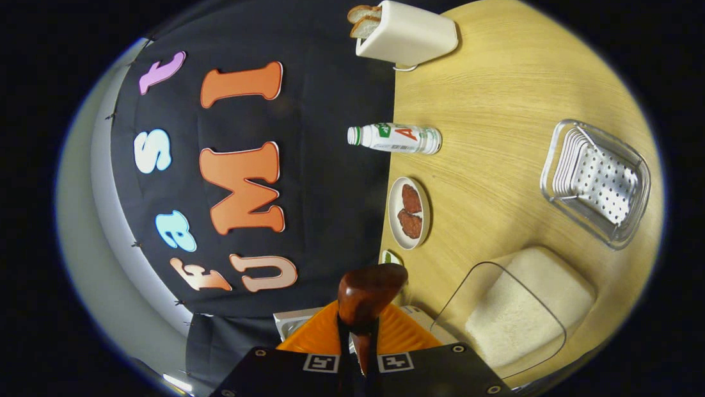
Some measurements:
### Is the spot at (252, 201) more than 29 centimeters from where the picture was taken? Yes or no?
yes

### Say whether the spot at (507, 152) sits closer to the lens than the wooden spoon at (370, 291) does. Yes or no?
no

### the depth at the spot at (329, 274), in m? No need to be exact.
0.92

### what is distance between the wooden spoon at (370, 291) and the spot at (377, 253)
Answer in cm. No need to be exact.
92

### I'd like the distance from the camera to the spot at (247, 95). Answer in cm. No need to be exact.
55

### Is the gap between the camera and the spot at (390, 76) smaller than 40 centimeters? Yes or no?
no

